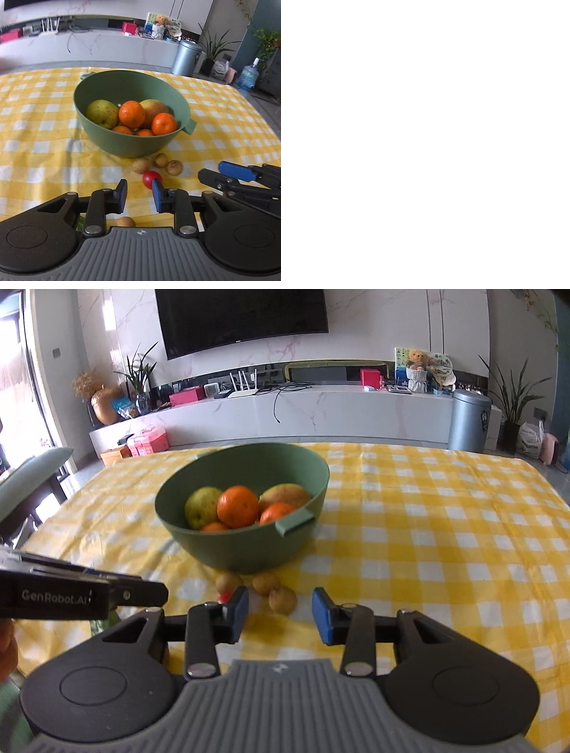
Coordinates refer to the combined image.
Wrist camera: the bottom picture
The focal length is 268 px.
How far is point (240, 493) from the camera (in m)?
0.277
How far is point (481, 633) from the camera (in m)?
0.180
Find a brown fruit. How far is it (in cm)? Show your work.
Pixel: (282, 601)
Opposite edges: (268, 594), (295, 606)
Size in pixels = √((295 - 268)² + (606 - 594)²) = 30 px
Physical size ≈ 2.6 cm
Depth = focal length × physical size / size in pixels = 268 × 2.6 / 30 = 23.2 cm
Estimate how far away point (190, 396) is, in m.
1.774
